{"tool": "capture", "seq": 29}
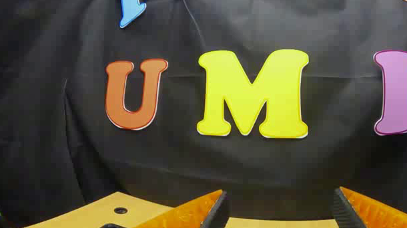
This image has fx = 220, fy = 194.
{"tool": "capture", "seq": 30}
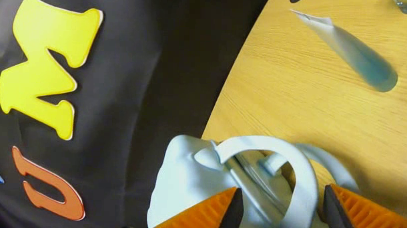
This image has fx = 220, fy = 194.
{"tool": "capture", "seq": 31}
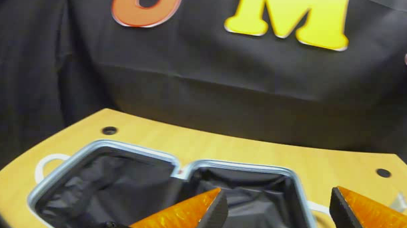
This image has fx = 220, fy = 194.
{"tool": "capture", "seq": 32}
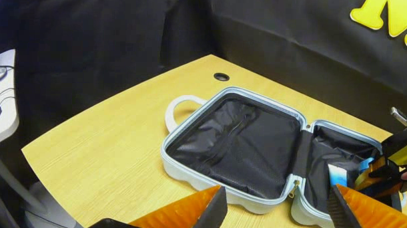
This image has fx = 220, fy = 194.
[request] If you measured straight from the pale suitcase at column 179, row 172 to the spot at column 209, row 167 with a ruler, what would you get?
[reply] 0.051 m
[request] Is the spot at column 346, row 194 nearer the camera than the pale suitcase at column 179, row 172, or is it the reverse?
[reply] the spot at column 346, row 194
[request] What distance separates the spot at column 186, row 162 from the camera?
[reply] 0.344 m
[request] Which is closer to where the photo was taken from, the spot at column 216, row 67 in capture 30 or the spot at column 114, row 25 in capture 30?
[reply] the spot at column 114, row 25 in capture 30
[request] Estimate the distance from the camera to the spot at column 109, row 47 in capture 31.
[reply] 0.668 m
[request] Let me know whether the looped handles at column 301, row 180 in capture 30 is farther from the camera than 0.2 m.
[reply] no
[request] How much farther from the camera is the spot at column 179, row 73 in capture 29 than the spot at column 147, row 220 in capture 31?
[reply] 0.535 m
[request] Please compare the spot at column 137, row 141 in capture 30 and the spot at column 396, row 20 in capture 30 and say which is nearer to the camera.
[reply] the spot at column 396, row 20 in capture 30
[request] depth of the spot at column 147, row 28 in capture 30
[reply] 0.354 m
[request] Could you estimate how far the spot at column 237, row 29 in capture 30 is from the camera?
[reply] 0.395 m
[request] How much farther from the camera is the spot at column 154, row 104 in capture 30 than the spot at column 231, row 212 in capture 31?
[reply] 0.081 m
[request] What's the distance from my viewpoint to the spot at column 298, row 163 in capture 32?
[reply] 0.326 m
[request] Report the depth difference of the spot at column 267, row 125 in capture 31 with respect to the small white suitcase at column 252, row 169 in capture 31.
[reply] 0.209 m
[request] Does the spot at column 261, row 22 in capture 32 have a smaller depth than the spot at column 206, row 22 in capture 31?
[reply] no
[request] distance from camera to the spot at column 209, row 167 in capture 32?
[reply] 0.341 m
